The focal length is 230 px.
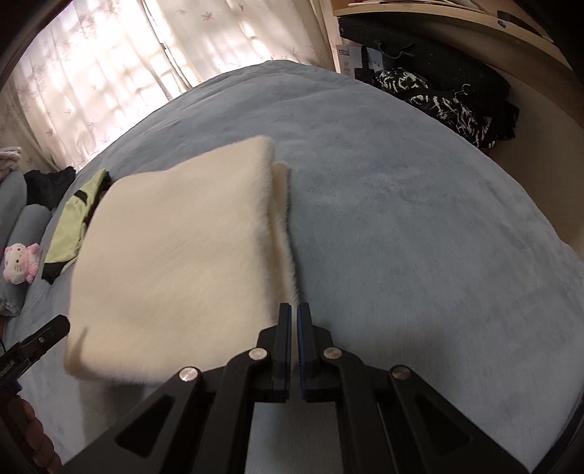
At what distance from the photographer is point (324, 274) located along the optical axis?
0.606 ft

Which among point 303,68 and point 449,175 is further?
point 303,68

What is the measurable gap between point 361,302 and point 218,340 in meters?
0.106

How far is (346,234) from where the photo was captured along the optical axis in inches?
7.94

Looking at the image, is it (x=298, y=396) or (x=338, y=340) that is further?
(x=338, y=340)

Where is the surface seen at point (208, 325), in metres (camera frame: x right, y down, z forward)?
(-0.053, 0.047, 0.129)

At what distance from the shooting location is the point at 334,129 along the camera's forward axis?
316mm

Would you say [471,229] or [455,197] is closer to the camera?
[471,229]

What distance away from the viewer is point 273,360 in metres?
0.080

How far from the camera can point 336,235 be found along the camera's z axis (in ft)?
0.672

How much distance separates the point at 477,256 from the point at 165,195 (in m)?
0.327

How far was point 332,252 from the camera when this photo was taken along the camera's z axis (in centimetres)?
19.5

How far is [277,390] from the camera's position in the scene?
0.067 m

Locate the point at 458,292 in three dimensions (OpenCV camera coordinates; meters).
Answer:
(0.133, 0.033, 0.142)

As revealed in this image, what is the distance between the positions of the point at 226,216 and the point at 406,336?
167 mm

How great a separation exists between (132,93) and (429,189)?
4.768ft

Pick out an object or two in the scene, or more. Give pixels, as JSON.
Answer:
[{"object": "pink plush toy", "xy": [20, 263]}]

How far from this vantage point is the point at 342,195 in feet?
0.758
